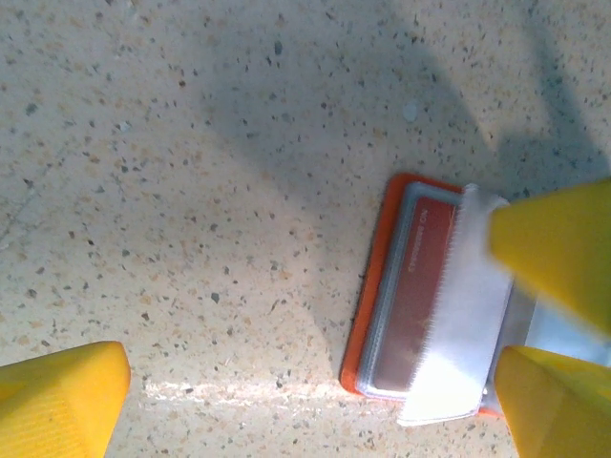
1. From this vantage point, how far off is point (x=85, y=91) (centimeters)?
About 13.7 centimeters.
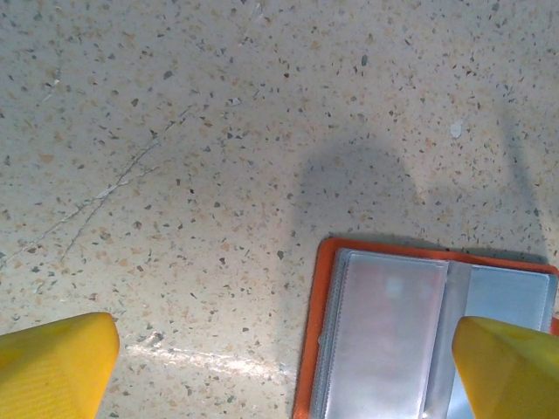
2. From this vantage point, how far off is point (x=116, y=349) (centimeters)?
About 9.5 centimeters.
